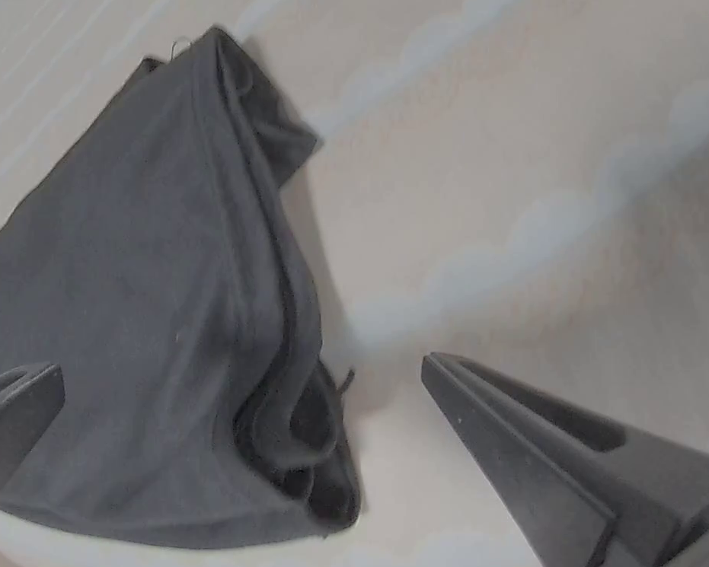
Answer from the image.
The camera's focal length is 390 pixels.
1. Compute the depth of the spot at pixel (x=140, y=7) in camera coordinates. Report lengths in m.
0.199 meters
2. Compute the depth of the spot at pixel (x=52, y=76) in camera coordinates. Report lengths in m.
0.240 meters
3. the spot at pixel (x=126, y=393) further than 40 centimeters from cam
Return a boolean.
false
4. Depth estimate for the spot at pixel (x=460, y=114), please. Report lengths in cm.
12.4 centimeters
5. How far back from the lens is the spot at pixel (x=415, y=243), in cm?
12.7 centimeters
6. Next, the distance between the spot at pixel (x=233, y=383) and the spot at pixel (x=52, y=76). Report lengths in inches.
12.6 inches
